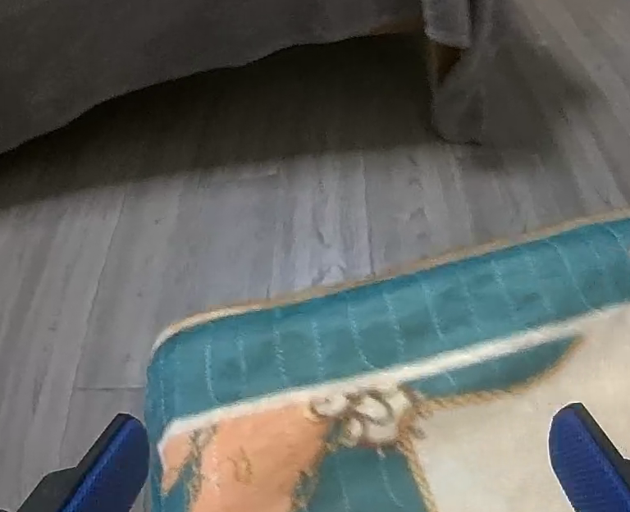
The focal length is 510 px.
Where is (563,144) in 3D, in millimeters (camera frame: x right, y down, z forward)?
(343, -159, 632)

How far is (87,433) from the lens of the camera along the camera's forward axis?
1.633ft

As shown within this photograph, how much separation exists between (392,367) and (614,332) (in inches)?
4.50

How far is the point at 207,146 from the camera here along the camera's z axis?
29.78 inches

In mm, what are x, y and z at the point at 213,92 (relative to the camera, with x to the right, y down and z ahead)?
(-181, -289, 849)

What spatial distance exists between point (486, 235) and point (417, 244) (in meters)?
0.082

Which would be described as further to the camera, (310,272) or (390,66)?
(390,66)

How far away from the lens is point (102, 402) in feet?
1.703

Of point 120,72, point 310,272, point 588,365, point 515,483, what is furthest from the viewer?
point 120,72

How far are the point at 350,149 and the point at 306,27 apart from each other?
183mm

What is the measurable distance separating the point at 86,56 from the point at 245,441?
0.629m

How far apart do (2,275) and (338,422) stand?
0.679m

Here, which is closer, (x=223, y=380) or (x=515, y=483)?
(x=515, y=483)

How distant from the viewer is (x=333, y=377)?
9.07 inches

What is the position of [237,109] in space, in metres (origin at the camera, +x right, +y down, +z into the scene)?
(-0.129, -0.241, 0.801)

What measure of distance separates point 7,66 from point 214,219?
42.5 centimetres

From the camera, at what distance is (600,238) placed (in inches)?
9.66

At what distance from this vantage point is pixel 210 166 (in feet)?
2.372

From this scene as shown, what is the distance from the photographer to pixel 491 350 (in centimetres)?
22.5

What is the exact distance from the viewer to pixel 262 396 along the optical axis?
0.757 feet

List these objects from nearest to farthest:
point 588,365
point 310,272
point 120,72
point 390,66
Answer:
point 588,365 < point 310,272 < point 120,72 < point 390,66

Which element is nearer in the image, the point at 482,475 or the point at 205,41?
the point at 482,475

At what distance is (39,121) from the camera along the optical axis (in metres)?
0.717
